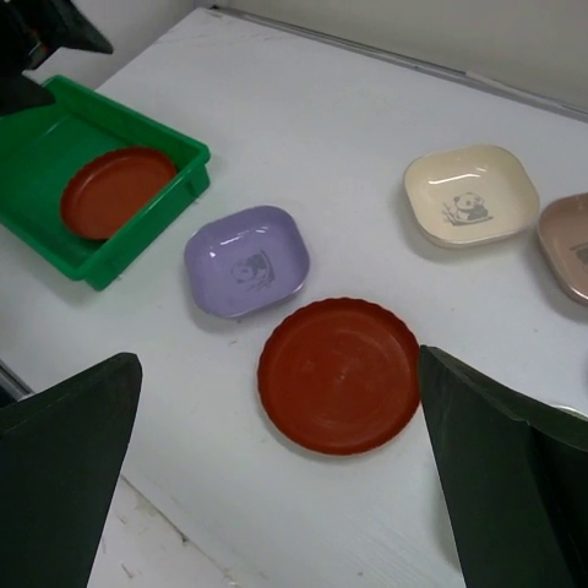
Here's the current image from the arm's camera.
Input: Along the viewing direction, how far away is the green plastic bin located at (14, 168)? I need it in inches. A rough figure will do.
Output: 30 in
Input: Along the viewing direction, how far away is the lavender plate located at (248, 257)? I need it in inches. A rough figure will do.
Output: 24 in
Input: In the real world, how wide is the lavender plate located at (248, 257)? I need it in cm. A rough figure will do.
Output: 15 cm
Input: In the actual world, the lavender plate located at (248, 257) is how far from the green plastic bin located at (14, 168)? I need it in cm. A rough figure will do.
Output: 45 cm
